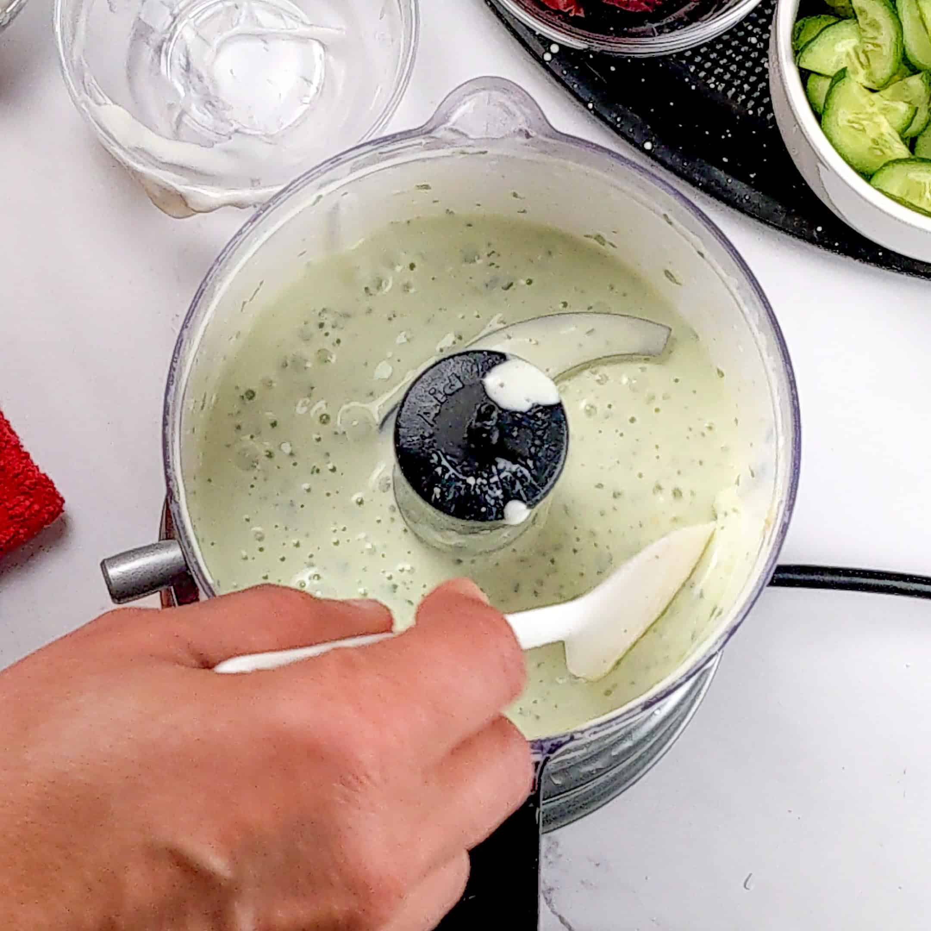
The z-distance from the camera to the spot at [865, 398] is 0.492 m.
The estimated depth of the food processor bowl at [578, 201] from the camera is 0.442 m.
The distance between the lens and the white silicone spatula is 0.418 m.
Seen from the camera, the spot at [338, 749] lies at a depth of 0.318 m.
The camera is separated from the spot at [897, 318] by 0.493 m.
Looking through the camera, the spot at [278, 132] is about 0.494 m away.
